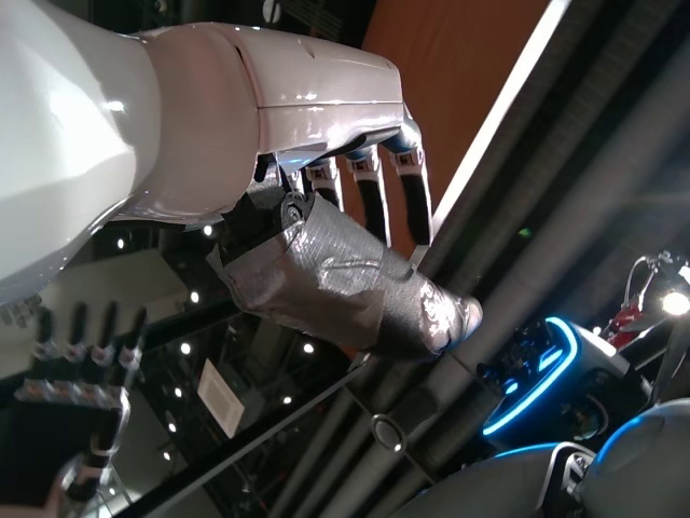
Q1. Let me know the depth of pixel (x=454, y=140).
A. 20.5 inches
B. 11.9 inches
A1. A

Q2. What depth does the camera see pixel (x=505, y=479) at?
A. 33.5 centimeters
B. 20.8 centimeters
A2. B

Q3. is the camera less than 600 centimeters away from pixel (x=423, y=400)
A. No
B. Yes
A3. B

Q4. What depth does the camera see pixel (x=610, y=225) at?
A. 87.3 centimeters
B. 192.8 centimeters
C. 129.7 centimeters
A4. B

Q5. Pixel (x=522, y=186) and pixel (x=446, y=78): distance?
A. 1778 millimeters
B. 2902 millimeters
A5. A

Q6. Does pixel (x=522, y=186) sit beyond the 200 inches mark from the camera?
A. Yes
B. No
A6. B

